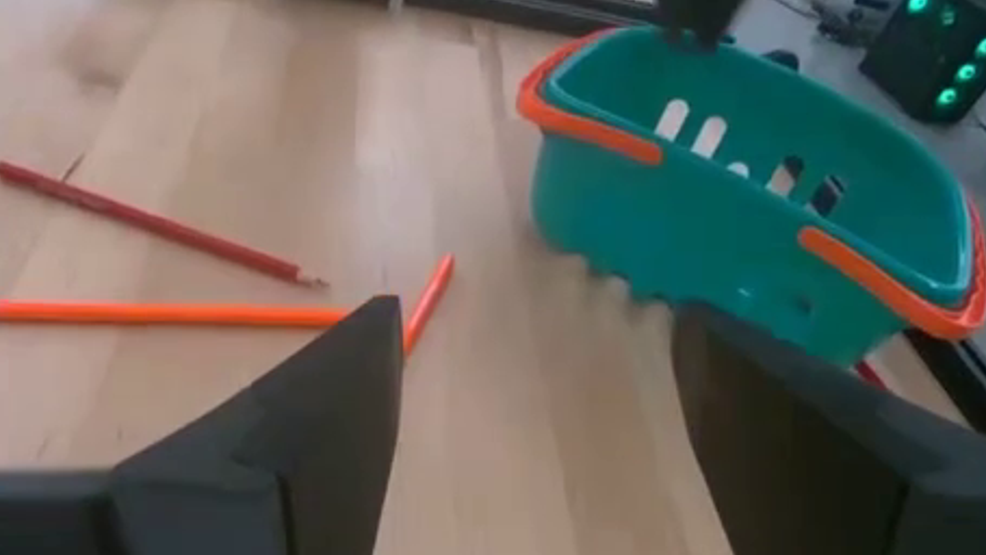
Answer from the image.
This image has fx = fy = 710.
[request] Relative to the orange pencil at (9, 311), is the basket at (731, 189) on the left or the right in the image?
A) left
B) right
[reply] B) right
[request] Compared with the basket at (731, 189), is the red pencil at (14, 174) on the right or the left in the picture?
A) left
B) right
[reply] A) left
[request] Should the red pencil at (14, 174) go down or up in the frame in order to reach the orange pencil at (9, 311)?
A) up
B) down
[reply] B) down
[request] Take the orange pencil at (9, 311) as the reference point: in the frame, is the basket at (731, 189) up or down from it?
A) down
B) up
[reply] B) up
